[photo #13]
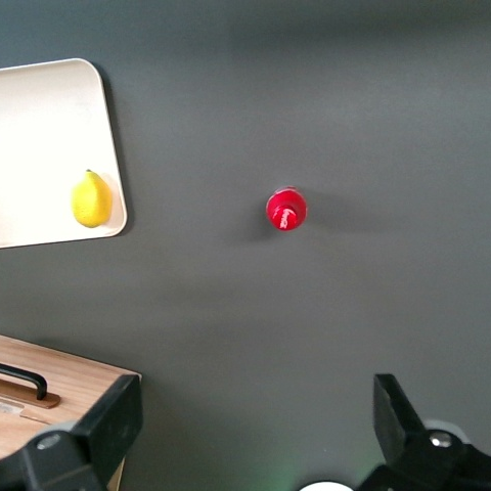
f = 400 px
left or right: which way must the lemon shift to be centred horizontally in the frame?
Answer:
right
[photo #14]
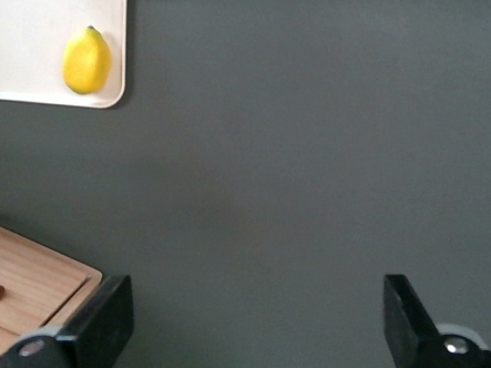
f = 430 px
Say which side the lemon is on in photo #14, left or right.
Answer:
left
